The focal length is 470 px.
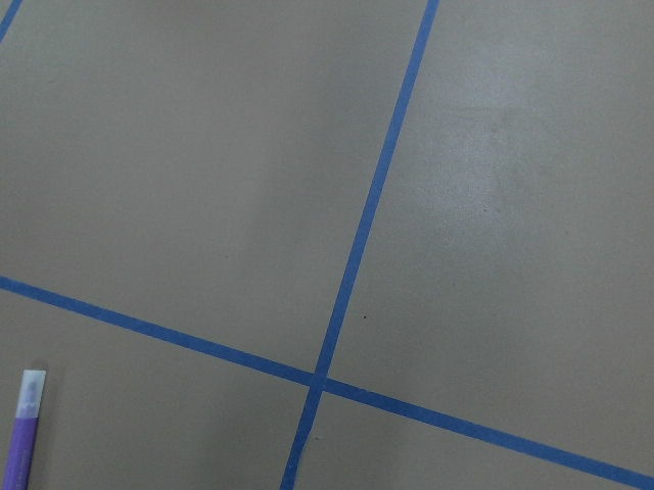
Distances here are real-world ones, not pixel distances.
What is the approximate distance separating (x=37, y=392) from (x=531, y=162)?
0.44 meters

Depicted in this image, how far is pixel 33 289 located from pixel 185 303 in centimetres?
13.2

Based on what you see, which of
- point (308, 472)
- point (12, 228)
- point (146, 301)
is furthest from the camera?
point (12, 228)

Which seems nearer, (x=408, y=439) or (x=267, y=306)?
(x=408, y=439)

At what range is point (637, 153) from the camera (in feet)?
1.26

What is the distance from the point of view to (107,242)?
1.309 feet

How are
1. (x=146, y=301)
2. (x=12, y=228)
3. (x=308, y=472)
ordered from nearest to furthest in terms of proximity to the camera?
(x=308, y=472) < (x=146, y=301) < (x=12, y=228)

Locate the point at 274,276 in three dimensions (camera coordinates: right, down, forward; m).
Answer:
(-0.043, 0.027, 0.381)

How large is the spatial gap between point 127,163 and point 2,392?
0.21 metres

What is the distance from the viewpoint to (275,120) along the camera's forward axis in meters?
0.42

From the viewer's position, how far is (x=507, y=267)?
1.211 ft

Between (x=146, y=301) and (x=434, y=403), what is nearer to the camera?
(x=434, y=403)

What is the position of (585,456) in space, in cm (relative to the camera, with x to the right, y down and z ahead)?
(18.2, 15.2, 33.2)

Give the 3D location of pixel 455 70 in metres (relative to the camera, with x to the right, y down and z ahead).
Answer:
(0.113, -0.152, 0.415)

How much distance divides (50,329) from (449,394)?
1.052ft

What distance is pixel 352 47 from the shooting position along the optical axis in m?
0.43

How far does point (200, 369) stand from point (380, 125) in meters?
0.25

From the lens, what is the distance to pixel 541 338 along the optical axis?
1.162 ft

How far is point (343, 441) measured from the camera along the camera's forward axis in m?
0.35

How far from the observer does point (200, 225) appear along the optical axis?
397 millimetres

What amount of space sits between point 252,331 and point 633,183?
12.87 inches

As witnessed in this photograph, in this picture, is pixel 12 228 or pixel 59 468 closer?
pixel 59 468

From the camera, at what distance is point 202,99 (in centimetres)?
42.6
